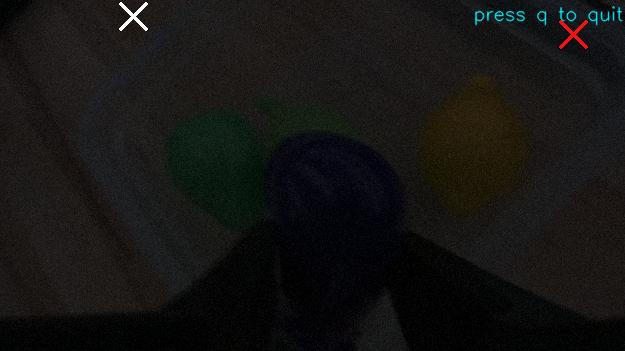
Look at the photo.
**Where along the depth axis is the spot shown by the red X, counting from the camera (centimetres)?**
13.7 centimeters

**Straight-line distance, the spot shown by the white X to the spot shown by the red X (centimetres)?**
27.8 centimeters

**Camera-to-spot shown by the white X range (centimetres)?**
27.9 centimeters

